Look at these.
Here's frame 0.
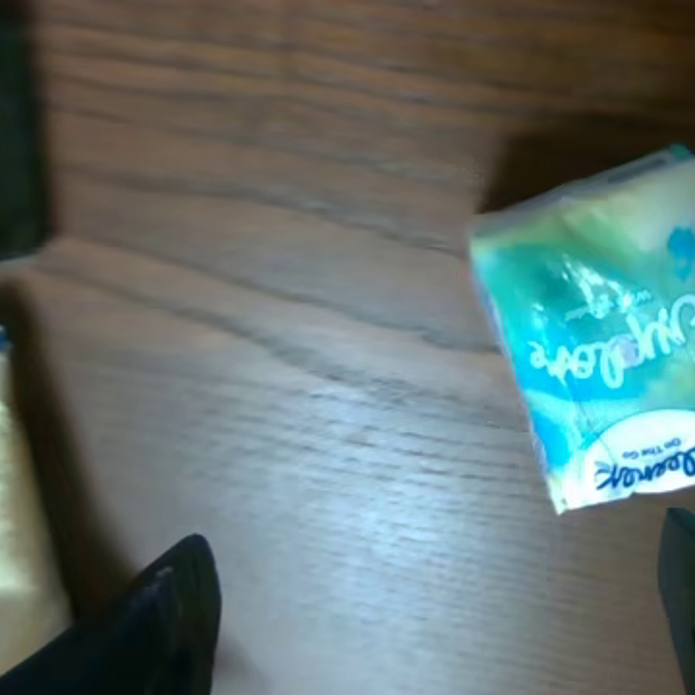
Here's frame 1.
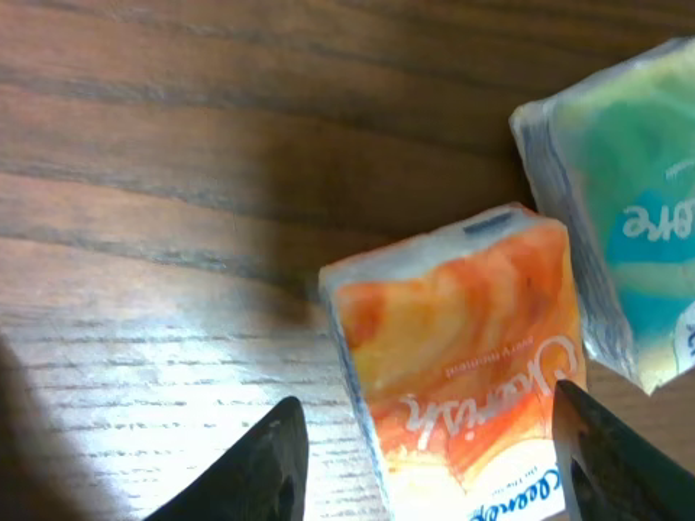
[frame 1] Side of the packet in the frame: right.
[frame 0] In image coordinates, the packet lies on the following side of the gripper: right.
